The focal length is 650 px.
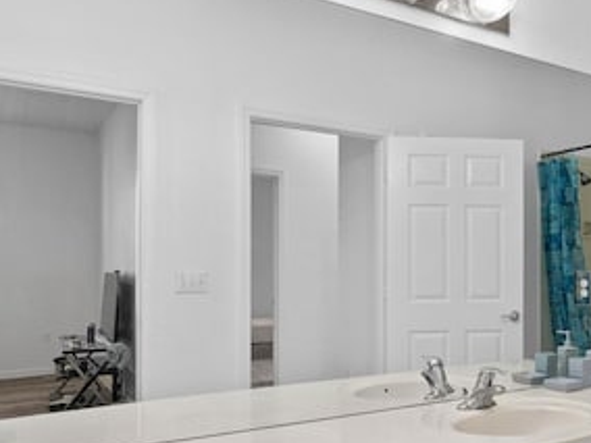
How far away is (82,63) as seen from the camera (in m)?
1.57

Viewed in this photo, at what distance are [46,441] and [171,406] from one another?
27cm

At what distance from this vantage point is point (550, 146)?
7.20 feet

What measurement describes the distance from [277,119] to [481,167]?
27.4 inches

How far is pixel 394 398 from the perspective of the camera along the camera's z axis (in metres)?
1.85

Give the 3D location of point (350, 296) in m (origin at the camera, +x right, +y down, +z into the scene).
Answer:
(0.16, 0.21, 1.81)

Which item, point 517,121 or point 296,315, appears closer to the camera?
point 296,315

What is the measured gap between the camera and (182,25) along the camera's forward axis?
1.68 m

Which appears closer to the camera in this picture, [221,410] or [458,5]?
[221,410]

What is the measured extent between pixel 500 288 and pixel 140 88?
3.98ft

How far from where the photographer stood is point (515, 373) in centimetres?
205

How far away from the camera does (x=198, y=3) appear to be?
171 centimetres

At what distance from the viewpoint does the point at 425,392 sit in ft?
6.23

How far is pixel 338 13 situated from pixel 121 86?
641mm

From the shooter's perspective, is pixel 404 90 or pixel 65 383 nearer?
pixel 65 383

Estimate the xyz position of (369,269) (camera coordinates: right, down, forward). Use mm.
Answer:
(216, 138, 1839)

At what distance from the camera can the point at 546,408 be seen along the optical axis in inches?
72.9

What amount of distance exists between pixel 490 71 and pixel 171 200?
113 centimetres

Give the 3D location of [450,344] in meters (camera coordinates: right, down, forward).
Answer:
(0.48, 0.38, 1.94)

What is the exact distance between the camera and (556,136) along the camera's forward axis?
2215mm

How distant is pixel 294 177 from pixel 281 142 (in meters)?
0.10
